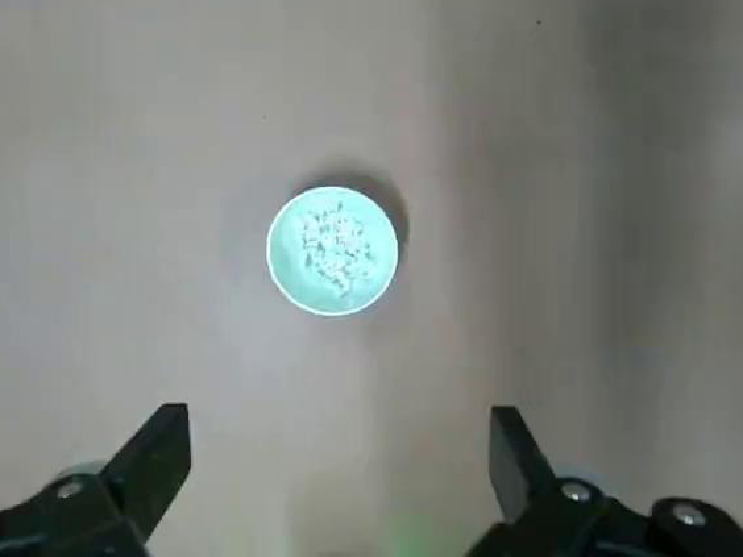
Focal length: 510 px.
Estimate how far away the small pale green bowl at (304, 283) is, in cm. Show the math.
Real span ≈ 13.8 cm
Edges: (266, 251), (398, 251)
Span in pixels = 398 - 266 = 132 px
Depth = focal length × real span / span in pixels = 510 × 13.8 / 132 = 53.3 cm
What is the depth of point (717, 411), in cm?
59.8
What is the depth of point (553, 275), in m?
0.575
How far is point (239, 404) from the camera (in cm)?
61.6
